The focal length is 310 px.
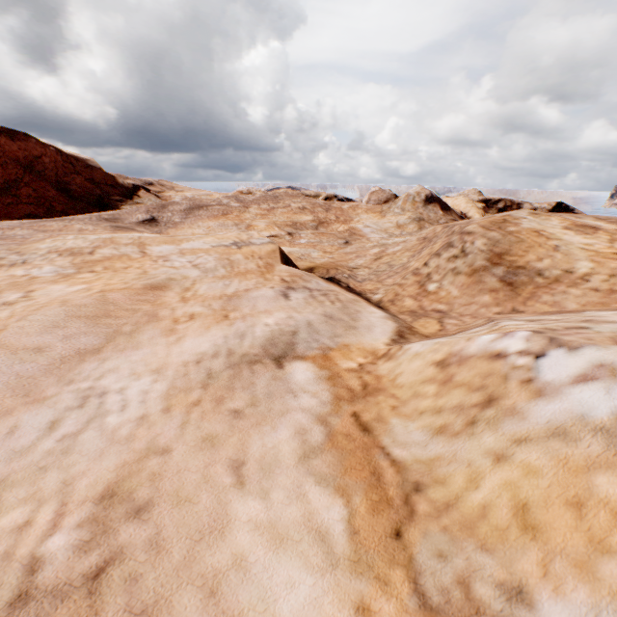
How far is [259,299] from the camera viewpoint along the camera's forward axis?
209 inches

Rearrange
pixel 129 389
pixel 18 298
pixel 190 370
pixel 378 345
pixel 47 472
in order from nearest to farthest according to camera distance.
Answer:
1. pixel 47 472
2. pixel 129 389
3. pixel 190 370
4. pixel 378 345
5. pixel 18 298

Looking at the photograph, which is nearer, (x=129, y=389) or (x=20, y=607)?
(x=20, y=607)

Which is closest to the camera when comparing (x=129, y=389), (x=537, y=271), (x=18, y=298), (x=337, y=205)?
(x=129, y=389)

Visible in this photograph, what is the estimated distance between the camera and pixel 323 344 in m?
4.17

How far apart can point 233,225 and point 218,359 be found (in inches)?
582

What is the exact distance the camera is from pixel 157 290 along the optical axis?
17.8 ft

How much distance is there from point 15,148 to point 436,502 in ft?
105

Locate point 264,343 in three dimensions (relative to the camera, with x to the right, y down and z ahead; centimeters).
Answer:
(-57, 46, 404)

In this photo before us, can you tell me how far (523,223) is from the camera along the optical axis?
6.55 metres

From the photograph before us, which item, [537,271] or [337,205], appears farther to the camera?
[337,205]

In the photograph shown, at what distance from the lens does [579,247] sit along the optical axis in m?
5.61

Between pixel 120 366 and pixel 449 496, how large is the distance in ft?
11.4

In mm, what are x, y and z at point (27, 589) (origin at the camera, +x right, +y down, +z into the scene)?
(-1549, 1549, 1700)

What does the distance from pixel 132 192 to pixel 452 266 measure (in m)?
37.2

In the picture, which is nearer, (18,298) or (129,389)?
(129,389)

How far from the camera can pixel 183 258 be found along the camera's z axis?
7.20 m

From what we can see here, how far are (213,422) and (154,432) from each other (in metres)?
0.50

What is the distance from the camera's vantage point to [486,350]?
2988mm

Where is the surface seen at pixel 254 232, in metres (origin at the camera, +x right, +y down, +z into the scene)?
(-1.60, -2.27, 9.25)

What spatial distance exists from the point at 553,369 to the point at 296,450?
2177 millimetres

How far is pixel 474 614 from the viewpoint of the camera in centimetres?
165

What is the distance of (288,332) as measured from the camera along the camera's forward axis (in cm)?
438
